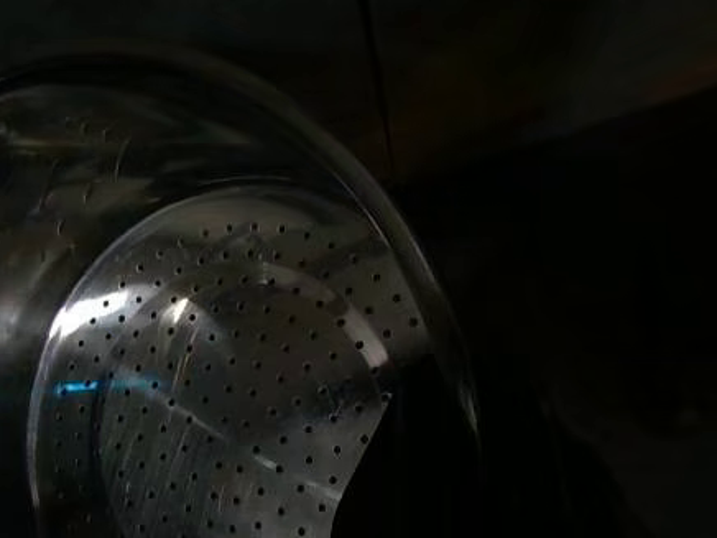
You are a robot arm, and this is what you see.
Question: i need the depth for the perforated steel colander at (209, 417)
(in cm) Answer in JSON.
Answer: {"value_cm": 17.6}

